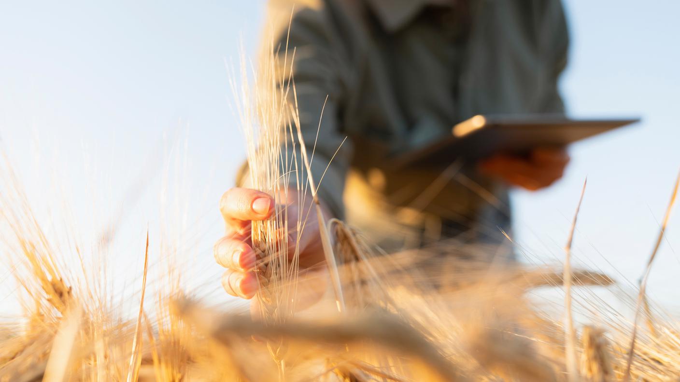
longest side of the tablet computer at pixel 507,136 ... 23.0 centimetres.
